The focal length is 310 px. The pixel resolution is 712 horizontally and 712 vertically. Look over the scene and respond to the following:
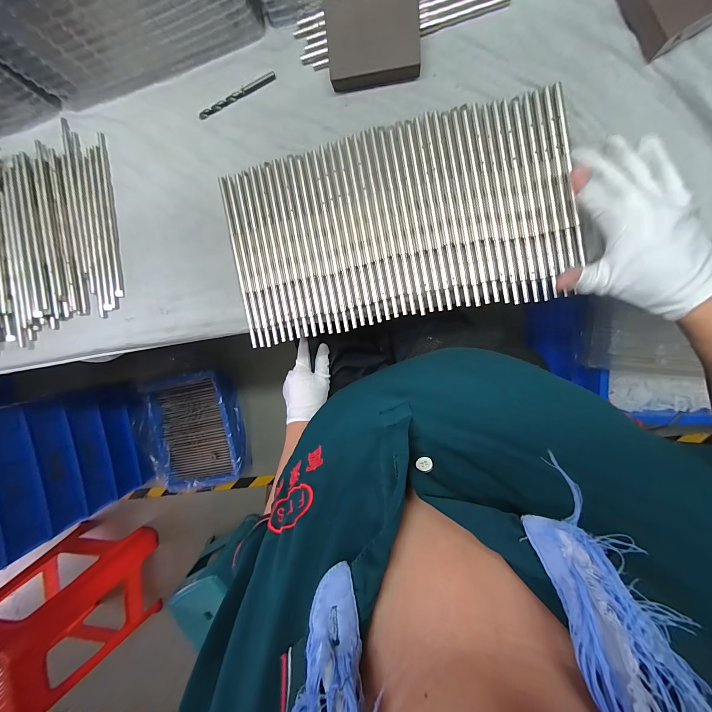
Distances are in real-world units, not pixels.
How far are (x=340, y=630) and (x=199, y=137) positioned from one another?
1.653 feet

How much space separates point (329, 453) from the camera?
0.241 meters

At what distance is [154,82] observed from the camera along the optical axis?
391 millimetres

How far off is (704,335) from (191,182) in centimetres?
55.5

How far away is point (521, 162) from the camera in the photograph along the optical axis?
1.063 feet

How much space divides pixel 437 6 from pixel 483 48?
0.065 m

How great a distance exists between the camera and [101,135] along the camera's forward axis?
1.327 ft

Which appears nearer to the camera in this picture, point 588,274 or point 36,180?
point 588,274

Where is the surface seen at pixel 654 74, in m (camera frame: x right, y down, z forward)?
(0.287, -0.271, 0.297)

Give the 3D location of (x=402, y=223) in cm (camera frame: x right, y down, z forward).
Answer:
(5.3, -15.0, 34.9)

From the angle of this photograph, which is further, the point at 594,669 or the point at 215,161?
the point at 215,161

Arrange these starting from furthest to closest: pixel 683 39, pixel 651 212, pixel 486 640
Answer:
pixel 683 39 → pixel 651 212 → pixel 486 640

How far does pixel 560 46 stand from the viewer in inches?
12.35

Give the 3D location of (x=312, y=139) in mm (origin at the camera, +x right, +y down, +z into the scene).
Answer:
(-51, -254, 361)

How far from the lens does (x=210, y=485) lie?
117.2cm

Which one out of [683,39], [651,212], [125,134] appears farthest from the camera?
[125,134]

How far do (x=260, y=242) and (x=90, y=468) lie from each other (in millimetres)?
1137

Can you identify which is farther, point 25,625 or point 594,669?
point 25,625

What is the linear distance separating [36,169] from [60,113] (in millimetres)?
82

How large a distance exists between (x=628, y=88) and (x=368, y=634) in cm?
50.3

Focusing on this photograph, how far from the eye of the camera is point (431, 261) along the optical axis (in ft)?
1.135

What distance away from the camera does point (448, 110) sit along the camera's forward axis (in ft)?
1.098

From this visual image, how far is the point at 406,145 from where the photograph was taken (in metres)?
0.341
